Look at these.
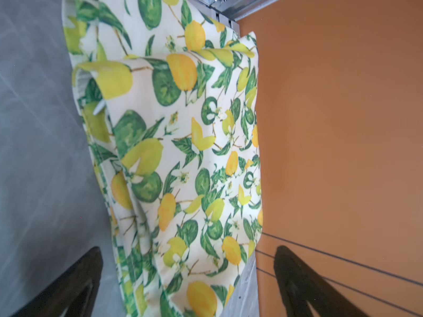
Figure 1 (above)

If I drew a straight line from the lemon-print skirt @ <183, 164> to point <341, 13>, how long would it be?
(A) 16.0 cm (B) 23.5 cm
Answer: B
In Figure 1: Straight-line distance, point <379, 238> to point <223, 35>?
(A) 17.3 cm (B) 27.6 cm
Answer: B
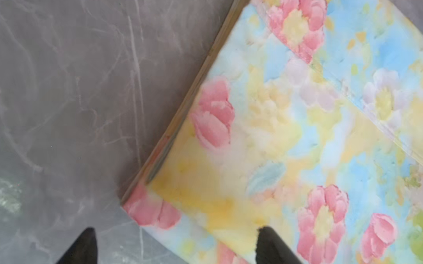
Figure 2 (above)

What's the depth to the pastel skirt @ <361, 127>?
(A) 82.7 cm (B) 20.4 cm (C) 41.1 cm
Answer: B
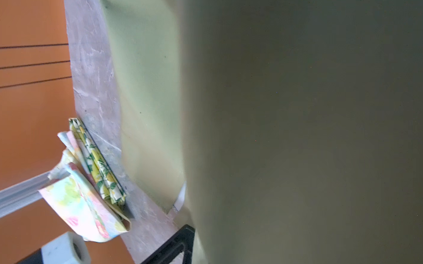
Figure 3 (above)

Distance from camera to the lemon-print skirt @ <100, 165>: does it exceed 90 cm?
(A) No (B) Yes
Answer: A
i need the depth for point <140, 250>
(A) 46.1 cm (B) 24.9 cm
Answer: A
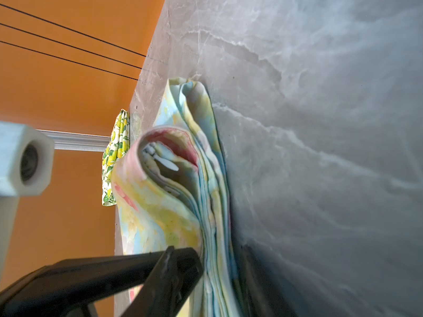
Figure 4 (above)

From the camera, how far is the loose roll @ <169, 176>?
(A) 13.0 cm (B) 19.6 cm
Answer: A
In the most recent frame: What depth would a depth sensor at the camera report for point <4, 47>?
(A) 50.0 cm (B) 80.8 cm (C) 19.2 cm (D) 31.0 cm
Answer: D
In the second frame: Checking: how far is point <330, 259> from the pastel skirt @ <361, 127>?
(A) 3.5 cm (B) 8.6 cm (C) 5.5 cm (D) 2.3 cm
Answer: B
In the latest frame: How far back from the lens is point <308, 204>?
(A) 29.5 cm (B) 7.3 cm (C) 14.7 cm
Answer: B
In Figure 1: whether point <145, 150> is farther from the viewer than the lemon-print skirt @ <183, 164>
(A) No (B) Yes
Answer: A
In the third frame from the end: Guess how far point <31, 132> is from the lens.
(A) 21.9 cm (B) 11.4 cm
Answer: B
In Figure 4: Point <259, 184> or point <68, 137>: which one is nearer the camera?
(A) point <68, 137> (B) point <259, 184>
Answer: B
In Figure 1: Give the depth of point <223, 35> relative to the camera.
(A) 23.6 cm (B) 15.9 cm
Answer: B
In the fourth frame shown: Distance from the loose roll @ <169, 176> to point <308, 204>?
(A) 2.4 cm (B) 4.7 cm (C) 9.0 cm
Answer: C
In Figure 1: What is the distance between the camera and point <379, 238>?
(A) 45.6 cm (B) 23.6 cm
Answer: B
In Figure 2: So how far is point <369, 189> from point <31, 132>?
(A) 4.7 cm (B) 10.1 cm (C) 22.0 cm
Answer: C
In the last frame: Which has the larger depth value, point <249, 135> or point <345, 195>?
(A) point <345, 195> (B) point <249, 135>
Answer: B
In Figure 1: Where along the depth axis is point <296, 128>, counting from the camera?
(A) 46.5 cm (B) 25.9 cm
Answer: B
